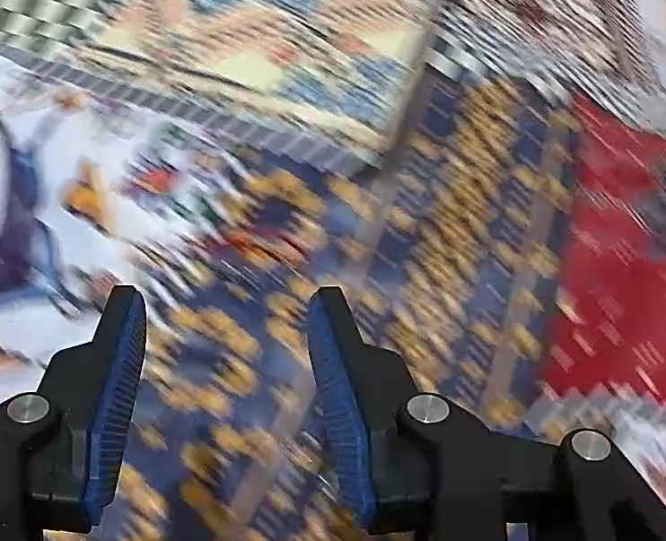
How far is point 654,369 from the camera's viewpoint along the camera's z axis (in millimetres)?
172

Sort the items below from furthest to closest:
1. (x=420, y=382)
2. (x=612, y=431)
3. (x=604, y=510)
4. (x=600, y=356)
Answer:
1. (x=420, y=382)
2. (x=600, y=356)
3. (x=612, y=431)
4. (x=604, y=510)

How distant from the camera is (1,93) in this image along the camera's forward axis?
0.801ft

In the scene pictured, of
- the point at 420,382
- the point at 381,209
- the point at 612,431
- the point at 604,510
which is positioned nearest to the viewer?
the point at 604,510

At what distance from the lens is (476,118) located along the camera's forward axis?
23.9 centimetres

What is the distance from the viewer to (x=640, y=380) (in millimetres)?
171

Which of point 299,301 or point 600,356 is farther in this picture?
point 299,301

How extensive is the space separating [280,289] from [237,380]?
43mm

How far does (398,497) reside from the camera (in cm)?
7.3

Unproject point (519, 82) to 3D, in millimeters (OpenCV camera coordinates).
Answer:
(94, -87, 250)

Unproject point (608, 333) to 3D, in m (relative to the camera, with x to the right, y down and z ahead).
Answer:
(0.106, 0.028, 0.194)

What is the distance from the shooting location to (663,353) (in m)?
0.175

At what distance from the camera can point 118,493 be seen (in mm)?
166

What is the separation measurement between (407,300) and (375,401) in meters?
0.139

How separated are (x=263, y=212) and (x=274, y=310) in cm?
4.4

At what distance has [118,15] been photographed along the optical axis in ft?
0.866

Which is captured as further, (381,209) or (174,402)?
(381,209)

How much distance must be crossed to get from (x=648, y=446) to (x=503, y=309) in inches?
3.39

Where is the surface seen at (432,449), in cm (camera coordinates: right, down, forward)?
(1.5, 2.6, 7.8)

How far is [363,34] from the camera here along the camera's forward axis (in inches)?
10.59

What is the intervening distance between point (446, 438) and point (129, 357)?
2.32 inches

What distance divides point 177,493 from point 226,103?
0.165 m

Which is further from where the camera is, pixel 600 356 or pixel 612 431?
pixel 600 356
